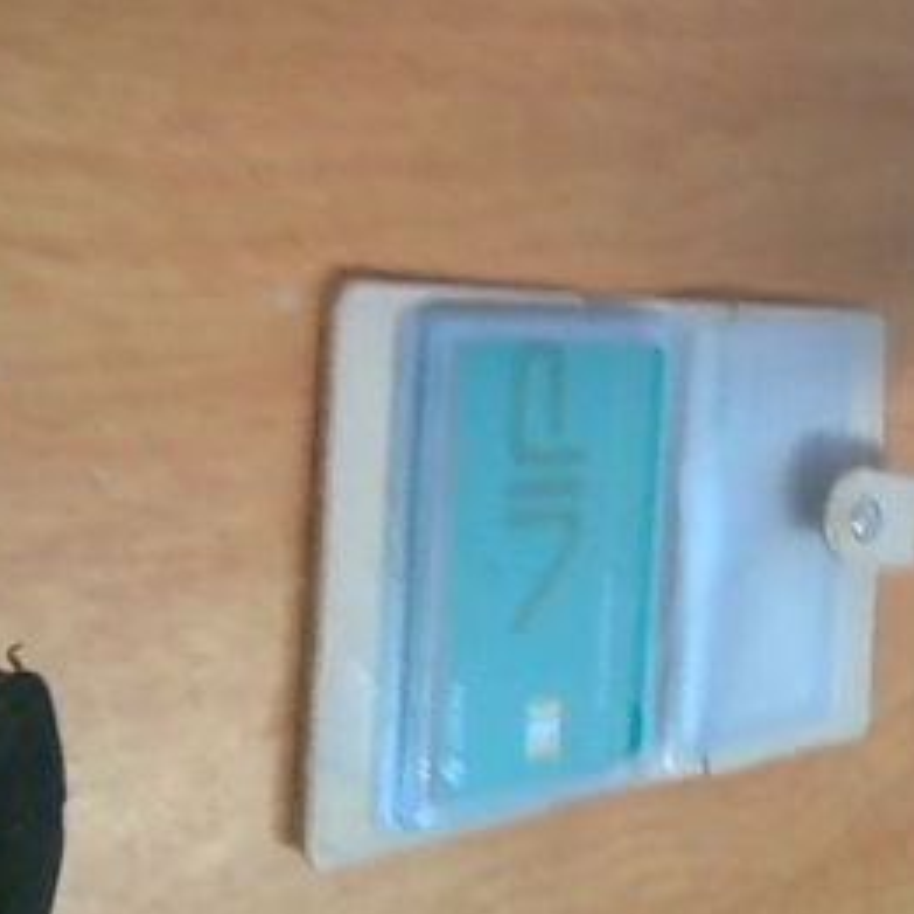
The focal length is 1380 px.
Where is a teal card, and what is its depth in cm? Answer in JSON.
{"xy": [551, 425], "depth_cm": 26.3}
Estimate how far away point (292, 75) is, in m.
0.240
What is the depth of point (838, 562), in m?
0.328
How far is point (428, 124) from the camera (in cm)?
25.7
